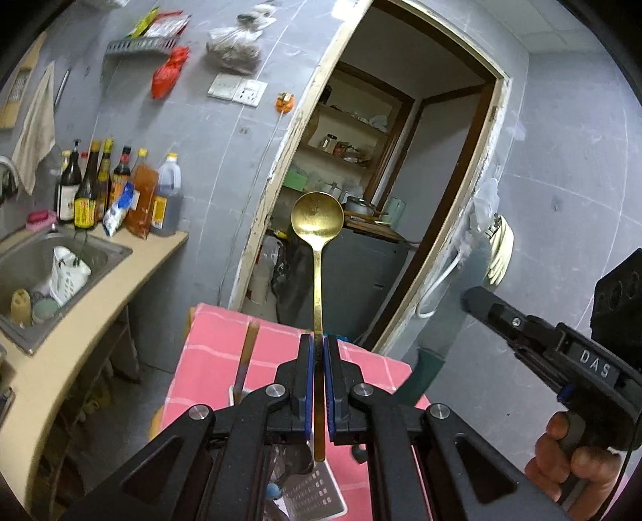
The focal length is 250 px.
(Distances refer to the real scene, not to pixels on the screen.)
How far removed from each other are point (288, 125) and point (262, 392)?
78.0cm

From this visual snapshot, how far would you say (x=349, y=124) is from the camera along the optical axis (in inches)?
72.30

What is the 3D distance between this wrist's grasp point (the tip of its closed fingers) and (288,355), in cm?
31.9

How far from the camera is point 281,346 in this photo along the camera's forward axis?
0.441 metres

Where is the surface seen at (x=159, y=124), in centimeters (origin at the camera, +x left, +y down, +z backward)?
(51.4, -50.6, -56.1)

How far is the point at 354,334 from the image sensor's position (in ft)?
5.114

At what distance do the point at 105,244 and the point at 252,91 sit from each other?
2.017ft

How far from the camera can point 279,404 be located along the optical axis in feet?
0.246

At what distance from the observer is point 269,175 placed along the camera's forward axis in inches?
28.56

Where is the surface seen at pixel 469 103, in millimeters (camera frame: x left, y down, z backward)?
(-951, -1100, -1020)

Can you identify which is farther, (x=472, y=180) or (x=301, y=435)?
(x=472, y=180)

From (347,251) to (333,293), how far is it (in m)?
0.257

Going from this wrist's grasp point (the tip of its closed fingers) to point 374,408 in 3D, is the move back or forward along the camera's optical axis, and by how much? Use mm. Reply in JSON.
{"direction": "back", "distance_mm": 60}

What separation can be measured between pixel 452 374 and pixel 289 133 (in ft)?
3.475

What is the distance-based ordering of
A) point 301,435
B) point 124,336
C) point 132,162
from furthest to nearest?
point 124,336 > point 132,162 > point 301,435

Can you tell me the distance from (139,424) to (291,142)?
4.065 ft

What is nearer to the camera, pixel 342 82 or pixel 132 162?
pixel 132 162

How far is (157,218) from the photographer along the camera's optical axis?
61.6 cm

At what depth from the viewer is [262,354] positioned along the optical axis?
15.82 inches

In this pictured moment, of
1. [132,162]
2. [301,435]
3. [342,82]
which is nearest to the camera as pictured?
[301,435]

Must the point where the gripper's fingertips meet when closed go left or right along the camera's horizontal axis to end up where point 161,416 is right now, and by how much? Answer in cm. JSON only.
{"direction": "left", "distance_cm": 20.2}

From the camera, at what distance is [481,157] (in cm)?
77.1

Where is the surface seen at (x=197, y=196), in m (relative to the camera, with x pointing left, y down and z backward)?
(0.390, -0.268, -0.705)

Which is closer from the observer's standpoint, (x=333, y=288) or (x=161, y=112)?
(x=161, y=112)

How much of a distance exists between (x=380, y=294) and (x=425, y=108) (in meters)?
1.588

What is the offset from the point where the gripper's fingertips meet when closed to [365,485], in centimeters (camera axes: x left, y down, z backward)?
(-7.0, 26.4, -12.9)

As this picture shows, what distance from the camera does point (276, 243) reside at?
184.5 centimetres
